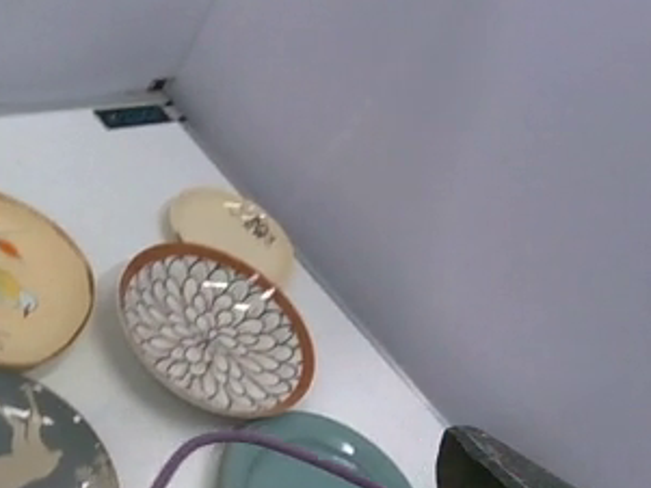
point x=1, y=359 depth from viewpoint: 26 inches
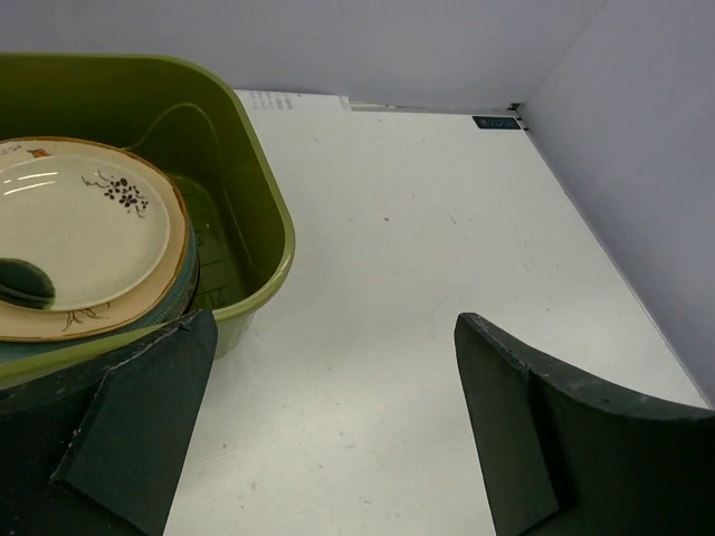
point x=120, y=77 depth from viewpoint: 16 inches
